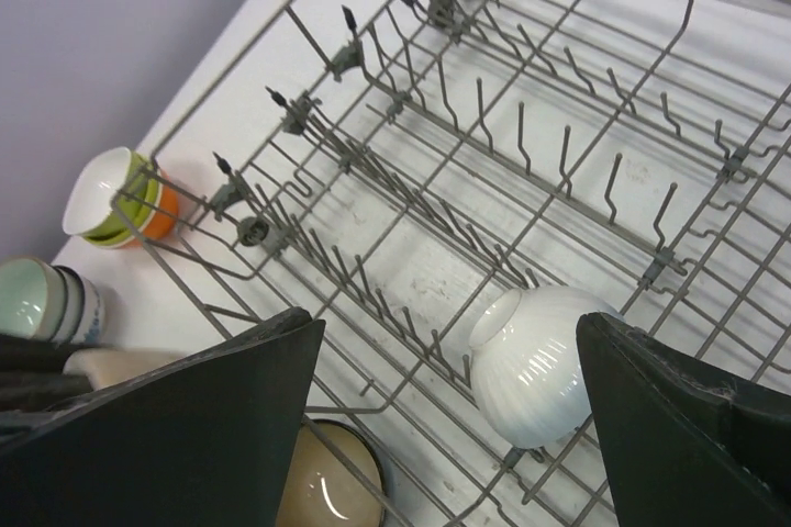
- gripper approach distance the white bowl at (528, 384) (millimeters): 47
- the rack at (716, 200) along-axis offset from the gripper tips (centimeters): 22.8
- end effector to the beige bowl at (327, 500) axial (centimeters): 2.8
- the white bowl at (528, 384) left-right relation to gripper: right
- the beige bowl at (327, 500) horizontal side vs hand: left
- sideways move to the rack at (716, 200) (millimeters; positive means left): -234
